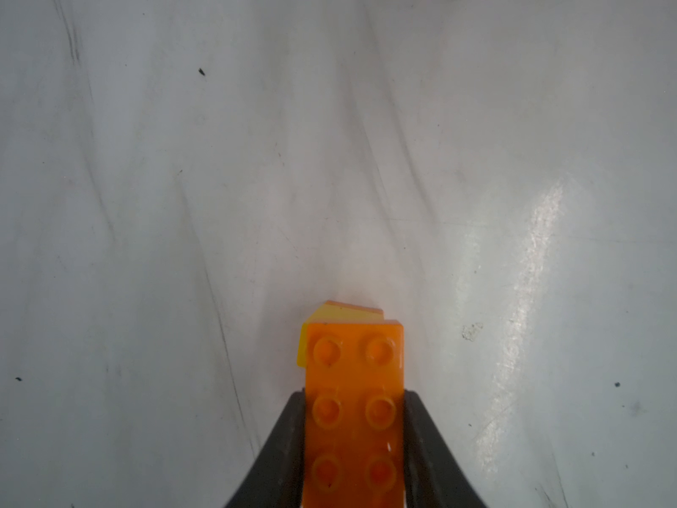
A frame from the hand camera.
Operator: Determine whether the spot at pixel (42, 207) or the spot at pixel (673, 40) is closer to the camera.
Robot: spot at pixel (673, 40)
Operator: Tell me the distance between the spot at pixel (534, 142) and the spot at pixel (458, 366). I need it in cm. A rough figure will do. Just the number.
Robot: 11
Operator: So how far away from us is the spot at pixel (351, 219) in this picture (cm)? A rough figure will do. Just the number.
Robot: 15
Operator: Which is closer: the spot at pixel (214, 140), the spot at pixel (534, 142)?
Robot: spot at pixel (534, 142)
